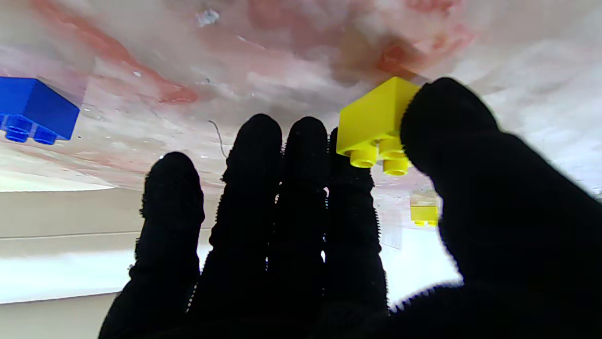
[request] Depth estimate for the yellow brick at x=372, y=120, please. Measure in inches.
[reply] 3.9 in.
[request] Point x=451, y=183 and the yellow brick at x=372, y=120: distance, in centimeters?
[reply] 4.1 cm.
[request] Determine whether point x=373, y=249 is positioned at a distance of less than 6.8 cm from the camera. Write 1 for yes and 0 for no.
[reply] 0
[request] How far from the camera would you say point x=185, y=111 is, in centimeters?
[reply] 14.9 cm.
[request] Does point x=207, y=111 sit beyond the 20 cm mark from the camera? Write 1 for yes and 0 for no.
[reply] 0
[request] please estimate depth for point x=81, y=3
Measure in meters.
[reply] 0.081 m.
